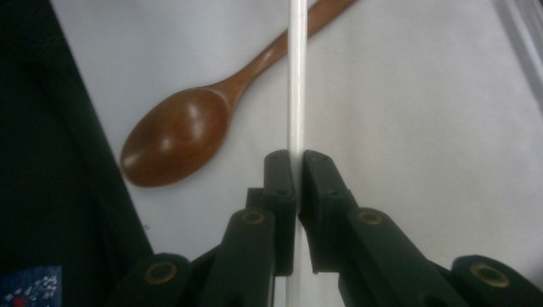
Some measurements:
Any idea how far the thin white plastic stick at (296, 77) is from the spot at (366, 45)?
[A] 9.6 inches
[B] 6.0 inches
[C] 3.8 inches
C

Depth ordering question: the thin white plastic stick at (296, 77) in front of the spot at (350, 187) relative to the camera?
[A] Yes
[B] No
A

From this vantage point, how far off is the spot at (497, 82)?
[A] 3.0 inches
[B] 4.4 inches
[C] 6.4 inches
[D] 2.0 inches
C

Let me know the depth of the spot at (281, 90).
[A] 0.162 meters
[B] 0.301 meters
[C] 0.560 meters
A

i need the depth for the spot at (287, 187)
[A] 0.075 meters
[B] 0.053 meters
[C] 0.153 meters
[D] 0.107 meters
A

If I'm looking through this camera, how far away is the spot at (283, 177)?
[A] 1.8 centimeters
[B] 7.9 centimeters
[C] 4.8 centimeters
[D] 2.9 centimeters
B

